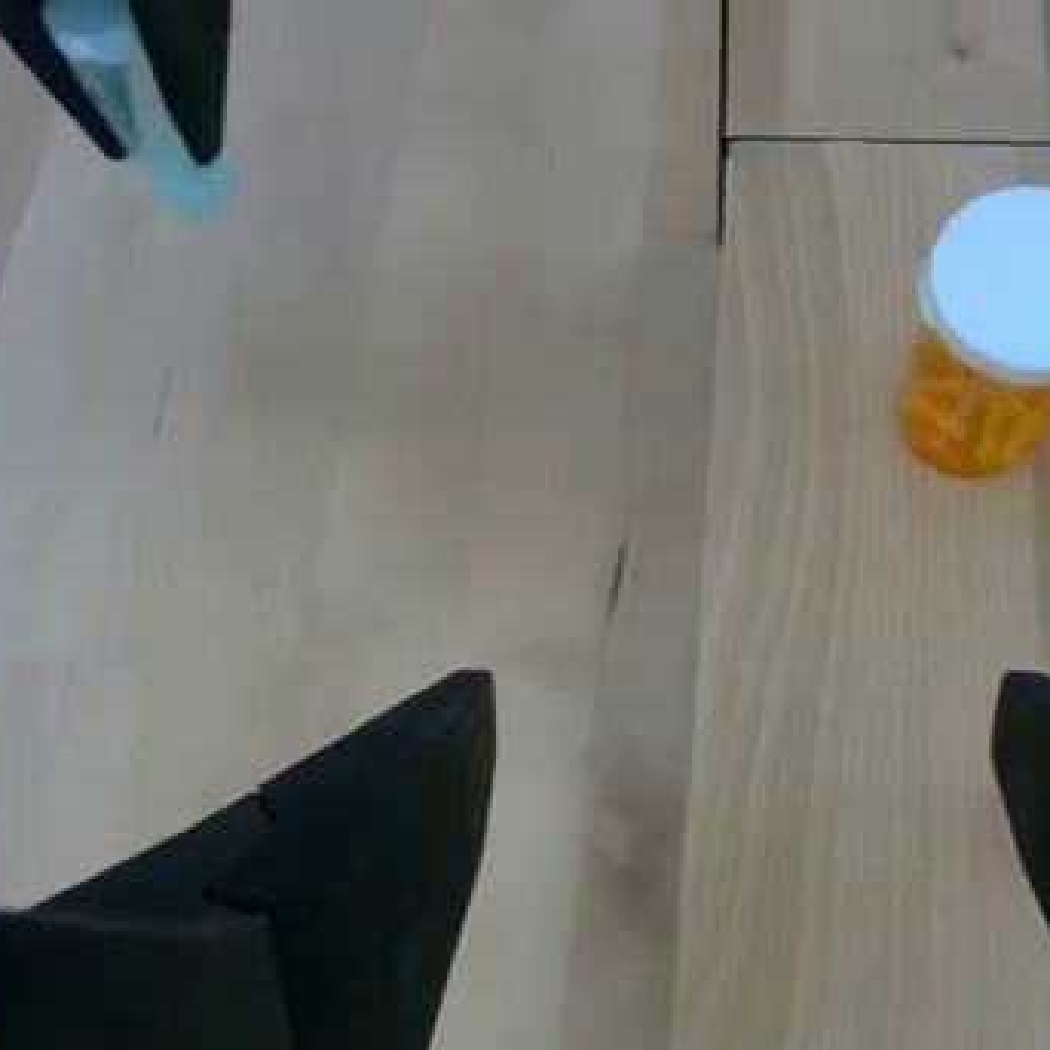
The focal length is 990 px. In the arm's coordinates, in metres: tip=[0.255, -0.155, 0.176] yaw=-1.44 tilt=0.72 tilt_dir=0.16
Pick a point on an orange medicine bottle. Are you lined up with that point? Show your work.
Orange medicine bottle: pixel (1033, 273)
Where the gripper would land if it went straight down: (709, 852)
Offset right in the image ≈ 0.069 m
Offset up in the image ≈ 0.110 m
Image right, in the arm's axes = (cos(yaw), sin(yaw)) = (cos(-1.44), sin(-1.44)) = (0.130, -0.991)
Image up, in the arm's axes = (-sin(yaw), cos(yaw)) = (0.991, 0.130)
Move = offset right * image right + offset up * image up = 0.069 * (0.130, -0.991) + 0.110 * (0.991, 0.130) = (0.118, -0.054) m
Target = tip + move = (0.255, -0.155) + (0.118, -0.054) = (0.373, -0.209) m
Distance to move = sqrt(0.118^2 + (-0.054)^2) = 0.130 m
Lined up (within 0.02 m)? 0.130 >= 0.02, so no
